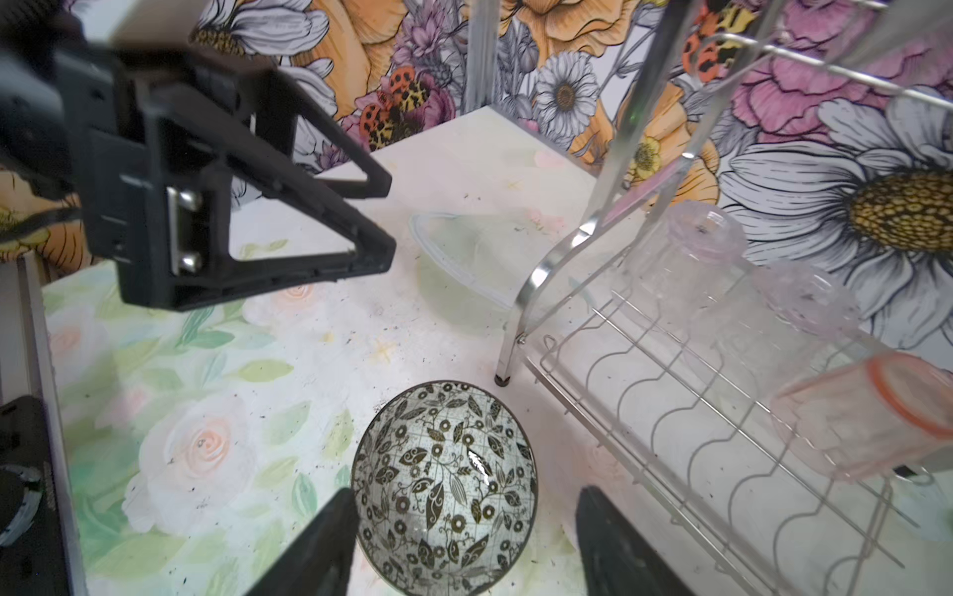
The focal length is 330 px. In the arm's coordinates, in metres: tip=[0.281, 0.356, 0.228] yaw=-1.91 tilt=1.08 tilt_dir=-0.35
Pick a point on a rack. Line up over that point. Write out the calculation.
Rack: at (690, 433)
Spot straight below the gripper: (456, 542)
Error right in the picture ≈ 0.230 m
Error up in the picture ≈ 0.088 m
Picture right, in the arm's axes = (cos(yaw), sin(yaw)) = (cos(-1.91), sin(-1.91)) = (-0.333, -0.943)
Picture up, in the arm's axes = (-sin(yaw), cos(yaw)) = (0.943, -0.333)
Move = error right × picture right + error up × picture up = 0.230 × (-0.333, -0.943) + 0.088 × (0.943, -0.333) = (0.006, -0.246) m
Target = tip + move = (0.281, 0.356) + (0.006, -0.246) = (0.287, 0.110) m
Distance to move = √(0.006² + (-0.246)²) = 0.246 m
Lined up before the move (within 0.02 m)? 0.246 ≥ 0.02, so no
